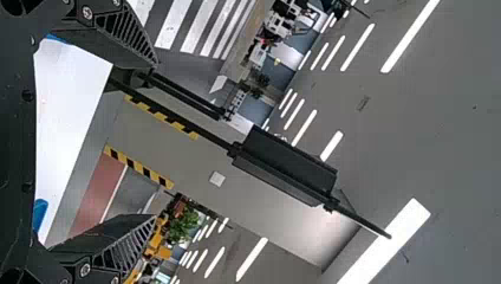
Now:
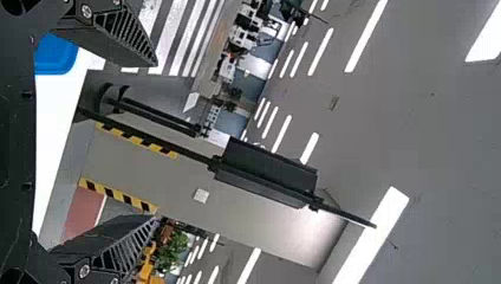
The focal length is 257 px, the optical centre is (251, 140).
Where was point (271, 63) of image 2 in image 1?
[303, 54]
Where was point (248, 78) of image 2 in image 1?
[278, 67]
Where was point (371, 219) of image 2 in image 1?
[386, 228]
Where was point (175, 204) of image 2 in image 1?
[191, 183]
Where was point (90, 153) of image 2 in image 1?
[116, 123]
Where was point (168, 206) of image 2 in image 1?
[184, 184]
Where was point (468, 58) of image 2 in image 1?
out of view
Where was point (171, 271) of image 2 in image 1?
[180, 244]
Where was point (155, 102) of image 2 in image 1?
[183, 80]
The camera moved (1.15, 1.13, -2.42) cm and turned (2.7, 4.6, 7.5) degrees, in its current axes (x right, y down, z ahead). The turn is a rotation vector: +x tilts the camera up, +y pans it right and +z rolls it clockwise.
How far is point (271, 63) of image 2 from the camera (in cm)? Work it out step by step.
In image 1: (303, 54)
Lens distortion: small
Without the rotation = (303, 54) rotated by (-2.7, -4.6, -7.5) degrees = (271, 64)
Disparity in y = 64 − 63 = 1 px, too small to triangulate
Depth by eye ≈ 1145.2 cm
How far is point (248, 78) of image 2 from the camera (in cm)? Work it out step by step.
In image 1: (278, 67)
Lens distortion: small
Without the rotation = (278, 67) rotated by (-2.7, -4.6, -7.5) degrees = (248, 79)
Disparity in y = 79 − 78 = 1 px, too small to triangulate
Depth by eye ≈ 1147.1 cm
